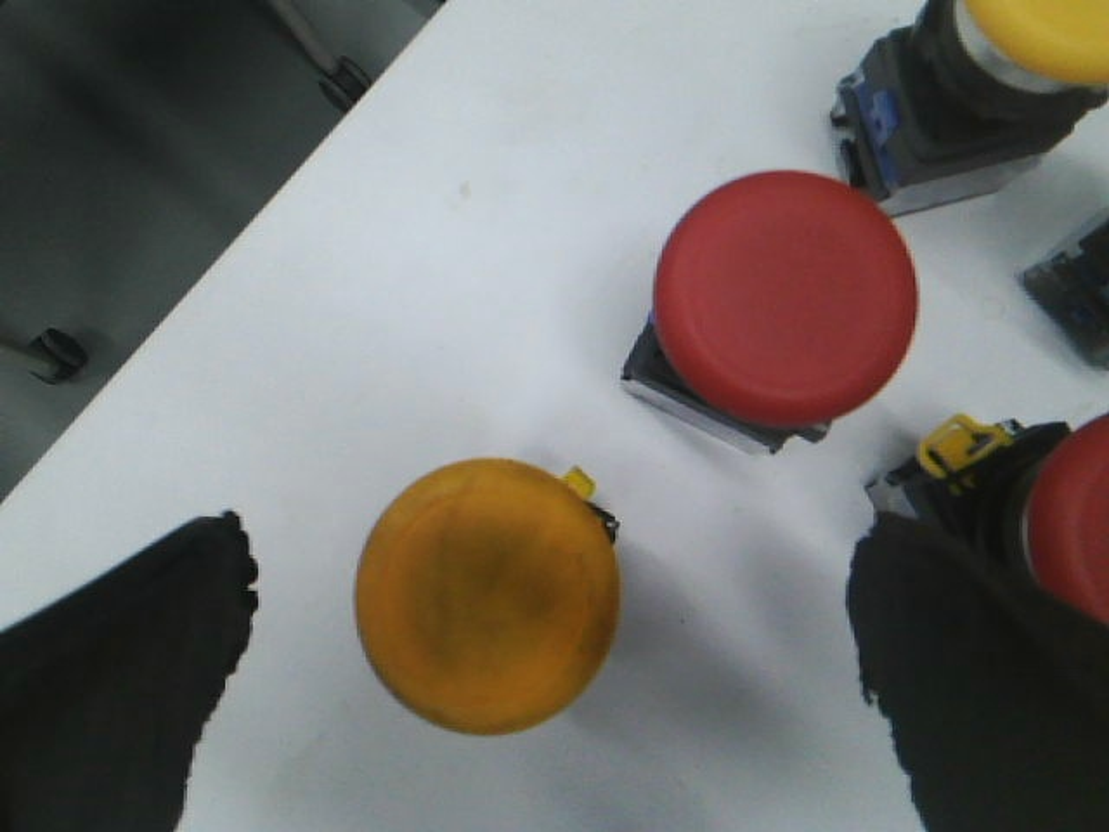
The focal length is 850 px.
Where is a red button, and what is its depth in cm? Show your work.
Location: (784, 281)
Opposite edges: (655, 299), (915, 299)
Size in pixels = 915 - 655 = 260 px
Real size ≈ 3.7 cm
Distance from the camera = focal length * real size / size in pixels = 850 * 3.7 / 260 = 12.1 cm
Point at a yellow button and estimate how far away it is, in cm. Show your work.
Location: (487, 593)
Opposite edges: (486, 460), (486, 734)
Size in pixels = 734 - 460 = 274 px
Real size ≈ 3.8 cm
Distance from the camera = focal length * real size / size in pixels = 850 * 3.8 / 274 = 11.8 cm
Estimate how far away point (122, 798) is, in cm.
7.4
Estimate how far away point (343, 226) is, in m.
0.207
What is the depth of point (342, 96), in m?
0.964
